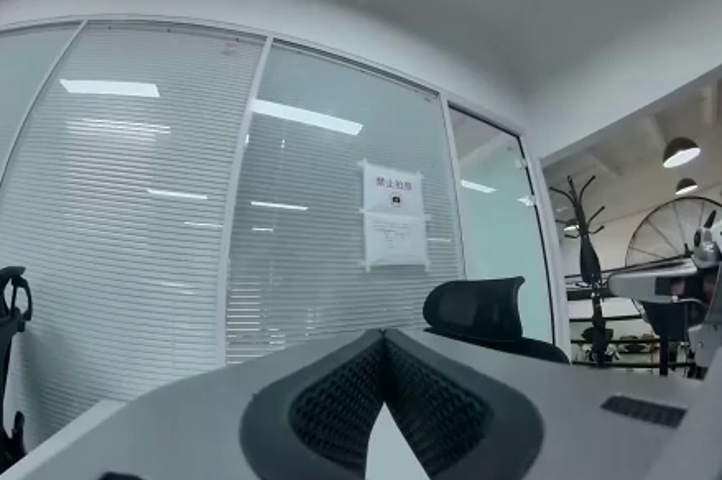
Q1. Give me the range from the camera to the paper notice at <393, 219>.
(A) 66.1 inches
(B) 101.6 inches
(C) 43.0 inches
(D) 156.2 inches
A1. (C)

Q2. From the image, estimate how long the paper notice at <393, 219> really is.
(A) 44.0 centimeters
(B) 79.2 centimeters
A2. (A)

